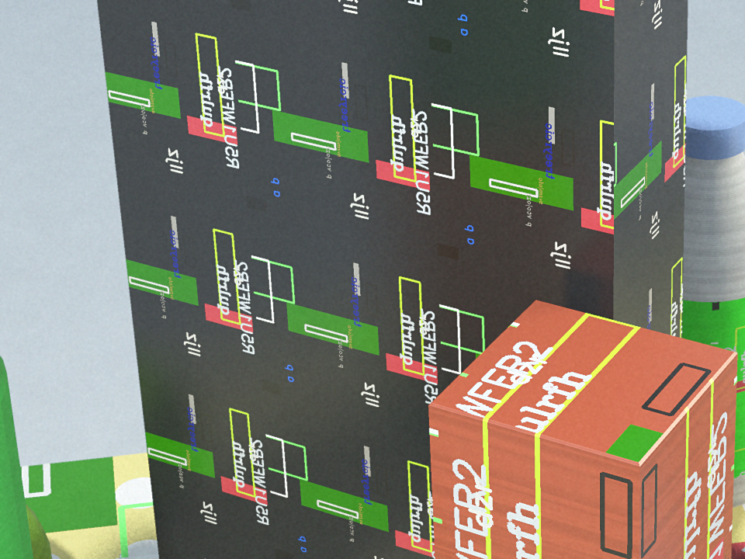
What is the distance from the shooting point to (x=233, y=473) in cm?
95.1

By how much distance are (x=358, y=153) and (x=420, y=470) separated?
4.92 inches

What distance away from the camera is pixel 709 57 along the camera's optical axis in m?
3.295

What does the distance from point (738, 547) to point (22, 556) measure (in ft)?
1.245

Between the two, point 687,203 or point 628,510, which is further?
point 687,203

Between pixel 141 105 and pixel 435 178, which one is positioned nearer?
pixel 435 178

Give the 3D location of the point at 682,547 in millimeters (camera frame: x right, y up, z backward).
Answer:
(97, -83, -786)

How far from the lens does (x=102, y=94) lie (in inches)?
129.29

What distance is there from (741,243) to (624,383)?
0.234 m

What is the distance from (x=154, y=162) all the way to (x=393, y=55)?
11.9cm

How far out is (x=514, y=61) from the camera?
795mm

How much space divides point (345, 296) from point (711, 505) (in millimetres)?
156

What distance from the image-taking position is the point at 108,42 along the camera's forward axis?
0.881 m

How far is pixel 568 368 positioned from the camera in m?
0.784

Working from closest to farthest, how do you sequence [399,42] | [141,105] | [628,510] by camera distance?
[628,510]
[399,42]
[141,105]

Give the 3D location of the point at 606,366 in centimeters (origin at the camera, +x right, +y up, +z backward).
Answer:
(7.3, -2.7, -78.4)

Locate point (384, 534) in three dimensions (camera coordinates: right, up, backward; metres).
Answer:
(0.004, -0.093, -0.925)

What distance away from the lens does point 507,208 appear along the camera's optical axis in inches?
32.44

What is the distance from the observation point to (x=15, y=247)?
2945 mm

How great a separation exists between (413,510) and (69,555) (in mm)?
198

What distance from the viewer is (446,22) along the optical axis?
802 millimetres

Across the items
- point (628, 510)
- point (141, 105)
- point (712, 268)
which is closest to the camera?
point (628, 510)
